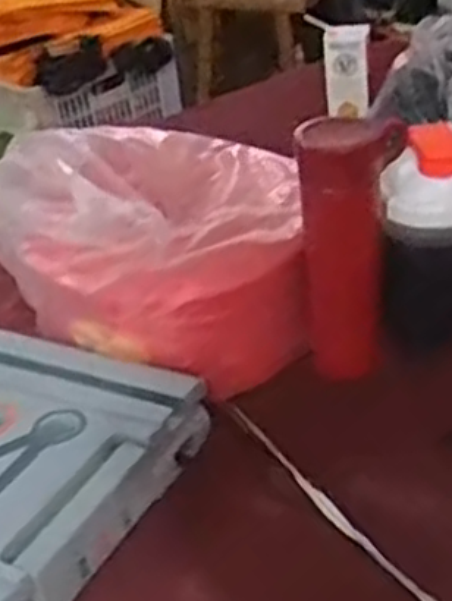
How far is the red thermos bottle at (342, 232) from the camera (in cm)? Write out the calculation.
Endpoints: (348, 118), (348, 380)
Real span: about 21.5 cm
Apparent span = 380 - 118 = 262 px
Focal length: about 940 px
Depth = focal length * real span / apparent span = 940 * 21.5 / 262 = 77.1 cm
